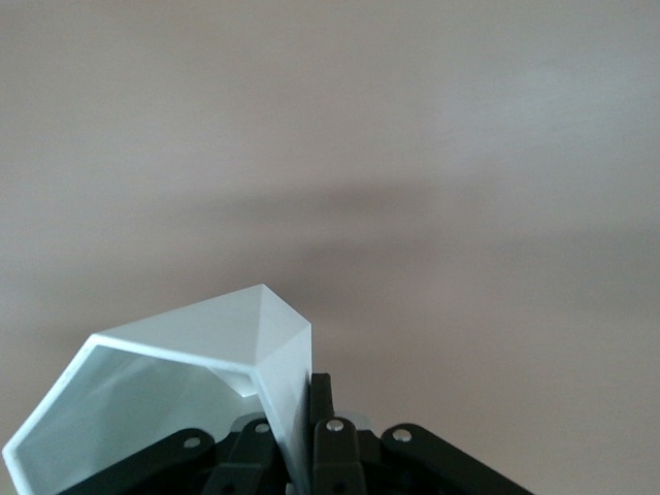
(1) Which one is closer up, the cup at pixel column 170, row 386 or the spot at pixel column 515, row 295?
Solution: The cup at pixel column 170, row 386.
